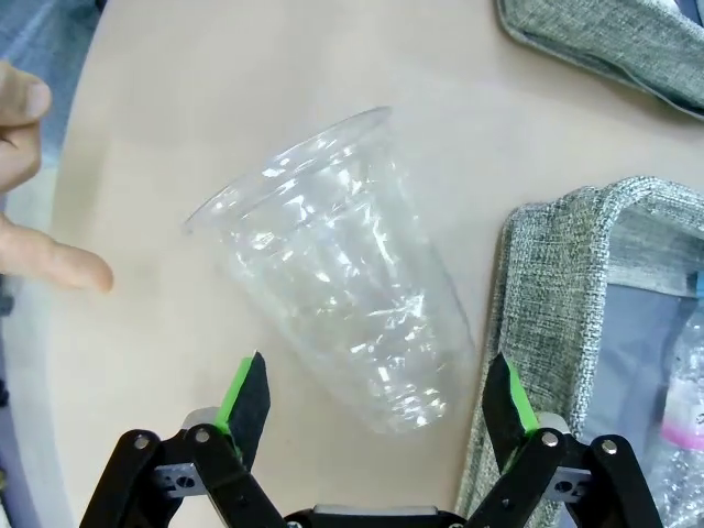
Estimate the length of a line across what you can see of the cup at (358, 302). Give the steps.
True size ~ 15.7 cm
Opposite edges: (280, 154), (424, 426)
Size in pixels = sqrt((424 - 280)**2 + (426 - 154)**2) = 308 px
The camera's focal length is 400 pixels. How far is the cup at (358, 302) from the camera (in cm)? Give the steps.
Depth = focal length * true size / size in pixels = 400 * 15.7 / 308 = 20.4 cm
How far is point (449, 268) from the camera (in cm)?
19.3
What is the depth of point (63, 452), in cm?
19.4
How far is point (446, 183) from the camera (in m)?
0.192
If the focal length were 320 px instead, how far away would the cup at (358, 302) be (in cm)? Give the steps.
Depth = focal length * true size / size in pixels = 320 * 15.7 / 308 = 16.3 cm
